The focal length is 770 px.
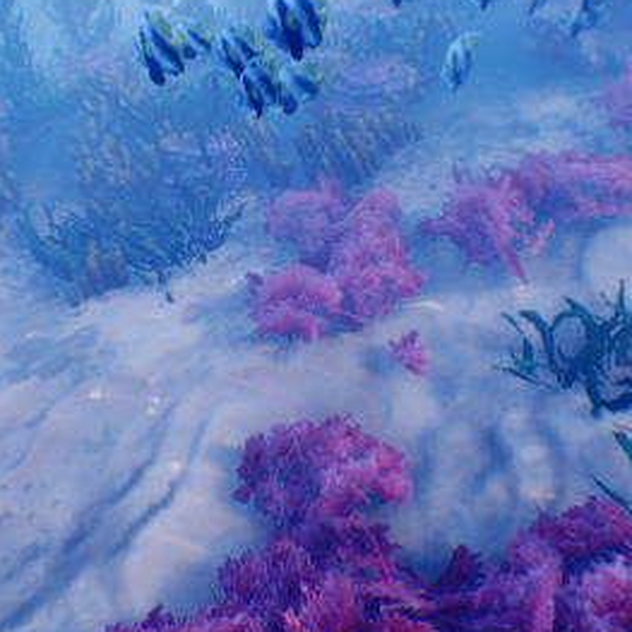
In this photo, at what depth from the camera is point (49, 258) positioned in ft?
33.0

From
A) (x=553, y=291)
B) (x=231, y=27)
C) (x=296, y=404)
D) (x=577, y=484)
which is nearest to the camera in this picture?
(x=231, y=27)

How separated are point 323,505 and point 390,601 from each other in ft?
2.97

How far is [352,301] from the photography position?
7763 mm

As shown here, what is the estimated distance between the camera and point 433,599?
4.71m

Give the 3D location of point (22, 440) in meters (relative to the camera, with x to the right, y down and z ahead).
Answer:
(-2.69, 1.11, 6.95)

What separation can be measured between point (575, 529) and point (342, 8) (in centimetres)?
1232

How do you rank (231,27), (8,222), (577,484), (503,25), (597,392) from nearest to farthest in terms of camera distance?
(231,27) < (577,484) < (597,392) < (8,222) < (503,25)

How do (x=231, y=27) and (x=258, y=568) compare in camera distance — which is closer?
(x=258, y=568)

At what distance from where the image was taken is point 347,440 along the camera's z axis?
240 inches

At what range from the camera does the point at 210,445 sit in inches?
260

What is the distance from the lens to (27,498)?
633 centimetres

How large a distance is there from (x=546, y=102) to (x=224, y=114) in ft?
16.7

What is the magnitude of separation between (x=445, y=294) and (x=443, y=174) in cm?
241

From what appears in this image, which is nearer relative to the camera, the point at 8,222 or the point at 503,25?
the point at 8,222

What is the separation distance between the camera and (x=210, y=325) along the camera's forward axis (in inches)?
322

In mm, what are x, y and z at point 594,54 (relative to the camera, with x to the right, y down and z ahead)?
(3801, -3654, 10664)

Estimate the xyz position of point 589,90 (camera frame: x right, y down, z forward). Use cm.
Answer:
(357, -302, 1025)

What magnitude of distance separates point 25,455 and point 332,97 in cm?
727

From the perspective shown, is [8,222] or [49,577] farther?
[8,222]

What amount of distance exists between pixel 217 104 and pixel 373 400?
666cm

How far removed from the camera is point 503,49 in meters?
11.9

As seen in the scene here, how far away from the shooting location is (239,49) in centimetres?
533
